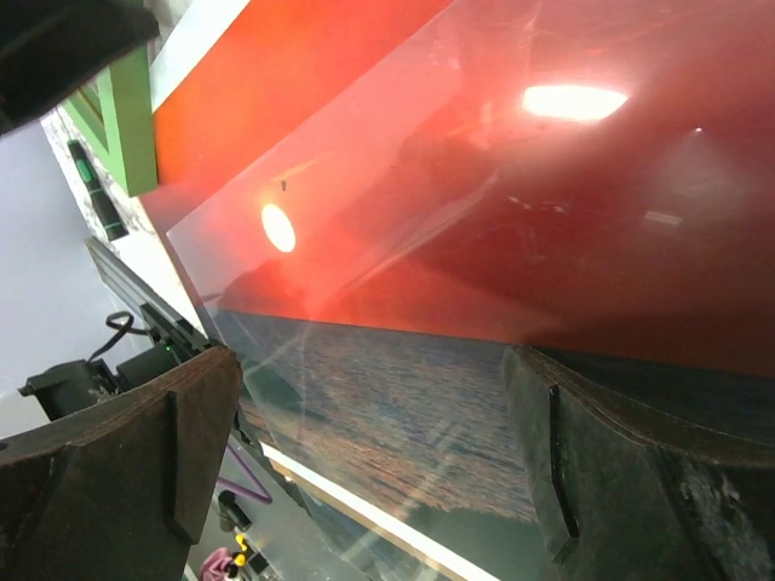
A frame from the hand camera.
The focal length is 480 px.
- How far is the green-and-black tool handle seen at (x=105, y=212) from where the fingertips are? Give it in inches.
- 16.4 inches.
